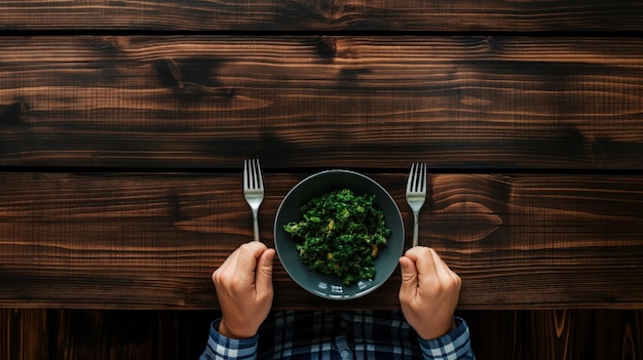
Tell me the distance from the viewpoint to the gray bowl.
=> 38.7 inches
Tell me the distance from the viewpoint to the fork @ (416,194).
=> 39.1 inches
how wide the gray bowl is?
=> 7.0 inches
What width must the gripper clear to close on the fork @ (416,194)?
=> 1.0 inches
